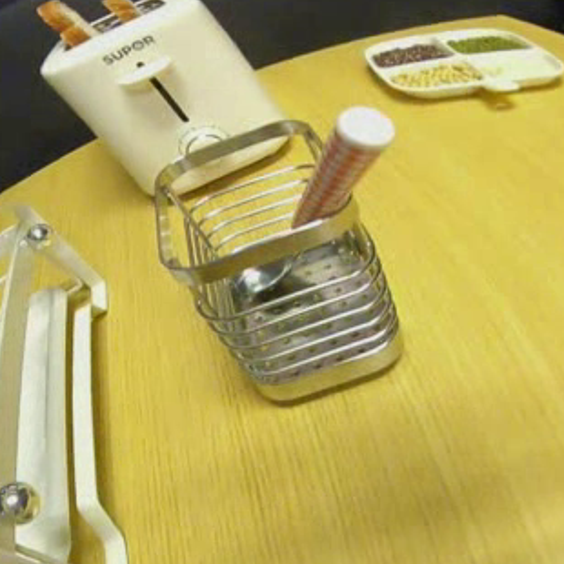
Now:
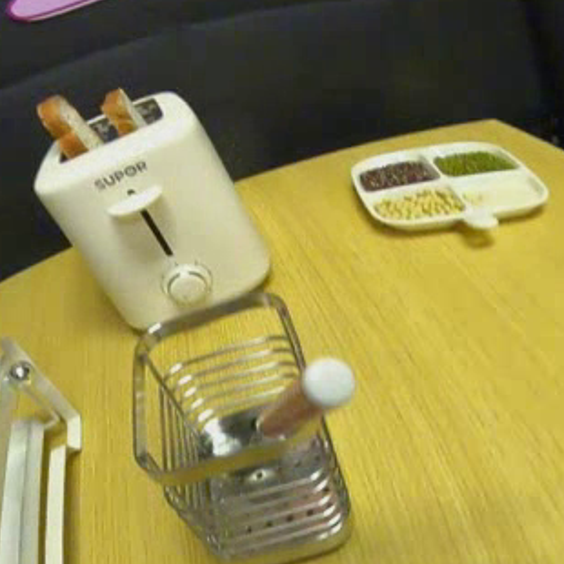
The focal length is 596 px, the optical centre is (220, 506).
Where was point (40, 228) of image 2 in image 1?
[51, 132]
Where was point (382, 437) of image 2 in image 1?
[424, 266]
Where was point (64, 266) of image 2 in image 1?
[79, 161]
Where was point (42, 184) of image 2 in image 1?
[48, 68]
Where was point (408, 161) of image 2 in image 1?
[421, 44]
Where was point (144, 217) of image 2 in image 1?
[155, 86]
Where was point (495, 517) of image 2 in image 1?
[553, 336]
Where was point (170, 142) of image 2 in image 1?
[175, 21]
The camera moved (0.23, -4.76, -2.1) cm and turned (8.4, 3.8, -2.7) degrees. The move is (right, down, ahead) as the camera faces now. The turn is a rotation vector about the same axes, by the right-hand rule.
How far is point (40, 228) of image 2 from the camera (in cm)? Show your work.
In image 1: (51, 132)
Lens distortion: too large to triangulate
Estimated depth ~ 65.3 cm
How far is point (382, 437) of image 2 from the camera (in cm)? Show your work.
In image 1: (424, 266)
Lens distortion: too large to triangulate
Estimated depth ~ 29.9 cm
